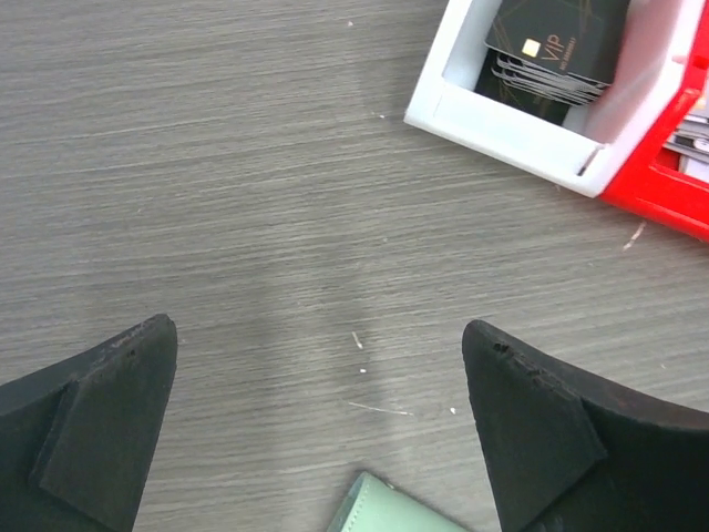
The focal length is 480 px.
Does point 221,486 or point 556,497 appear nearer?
point 556,497

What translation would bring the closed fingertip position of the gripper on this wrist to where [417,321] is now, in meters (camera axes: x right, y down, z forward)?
(0.048, 0.014, 0.134)

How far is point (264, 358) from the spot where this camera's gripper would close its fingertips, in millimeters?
133

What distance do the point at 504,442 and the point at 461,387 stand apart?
0.166 m

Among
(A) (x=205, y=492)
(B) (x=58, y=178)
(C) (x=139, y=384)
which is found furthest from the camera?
(B) (x=58, y=178)

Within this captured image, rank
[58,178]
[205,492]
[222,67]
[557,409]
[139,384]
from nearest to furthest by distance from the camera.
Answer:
[557,409]
[139,384]
[205,492]
[58,178]
[222,67]

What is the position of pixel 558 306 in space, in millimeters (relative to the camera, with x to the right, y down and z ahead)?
(121, 24, 292)

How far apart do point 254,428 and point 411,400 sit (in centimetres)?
9.0

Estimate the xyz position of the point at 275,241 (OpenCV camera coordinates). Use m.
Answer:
(-0.048, -0.015, 0.287)

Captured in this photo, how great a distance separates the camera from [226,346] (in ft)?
0.889

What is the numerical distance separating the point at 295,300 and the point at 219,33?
0.187m

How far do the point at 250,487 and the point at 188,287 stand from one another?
117mm

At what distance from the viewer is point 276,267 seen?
0.283 m

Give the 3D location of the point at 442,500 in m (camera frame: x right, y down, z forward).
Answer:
(0.048, 0.128, 0.263)

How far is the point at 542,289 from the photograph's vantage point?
29.4cm

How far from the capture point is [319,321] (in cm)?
27.8

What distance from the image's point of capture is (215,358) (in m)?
0.269

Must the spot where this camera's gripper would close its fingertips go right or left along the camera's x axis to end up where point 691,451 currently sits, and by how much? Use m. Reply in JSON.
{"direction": "right", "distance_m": 0.051}

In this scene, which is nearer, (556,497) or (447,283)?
(556,497)

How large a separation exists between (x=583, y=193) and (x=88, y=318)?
0.969ft

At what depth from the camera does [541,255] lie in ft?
0.979

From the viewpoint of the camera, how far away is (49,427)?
77 mm

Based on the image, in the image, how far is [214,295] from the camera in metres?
0.277

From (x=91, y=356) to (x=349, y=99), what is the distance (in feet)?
0.819

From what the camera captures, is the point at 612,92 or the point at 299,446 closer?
the point at 299,446

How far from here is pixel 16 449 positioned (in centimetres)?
6.9

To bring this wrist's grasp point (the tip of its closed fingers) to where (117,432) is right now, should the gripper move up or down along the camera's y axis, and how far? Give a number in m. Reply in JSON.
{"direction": "down", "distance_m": 0.018}
